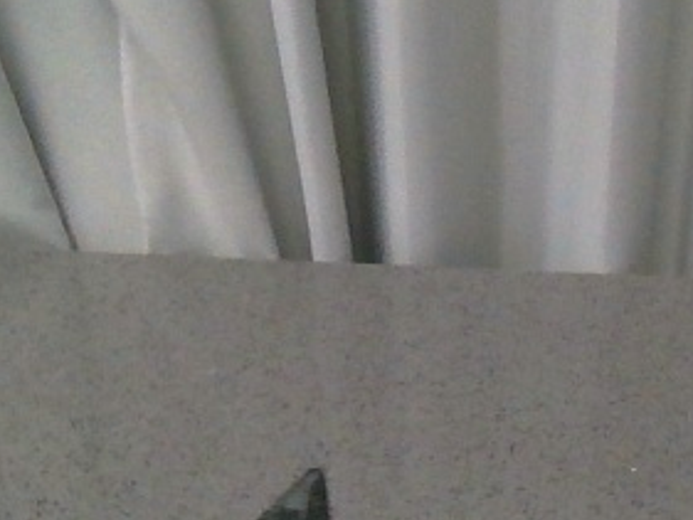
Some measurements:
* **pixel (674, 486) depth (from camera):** 483mm
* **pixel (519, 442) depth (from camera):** 526mm
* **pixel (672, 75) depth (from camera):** 635mm
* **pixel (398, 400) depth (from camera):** 570mm
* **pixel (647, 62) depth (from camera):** 617mm
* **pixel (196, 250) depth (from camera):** 748mm
